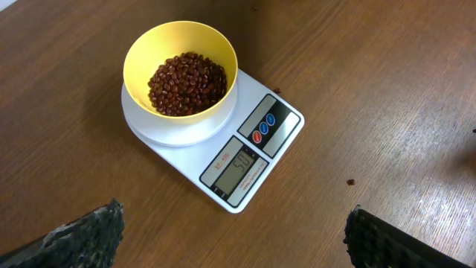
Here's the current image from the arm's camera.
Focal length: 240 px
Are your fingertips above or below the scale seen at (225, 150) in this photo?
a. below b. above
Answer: a
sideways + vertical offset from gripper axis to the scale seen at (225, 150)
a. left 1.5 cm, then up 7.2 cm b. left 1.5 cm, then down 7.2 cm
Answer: b
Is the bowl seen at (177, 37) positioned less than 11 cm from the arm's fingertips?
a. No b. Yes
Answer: a
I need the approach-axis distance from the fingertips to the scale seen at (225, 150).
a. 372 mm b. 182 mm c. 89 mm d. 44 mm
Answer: b
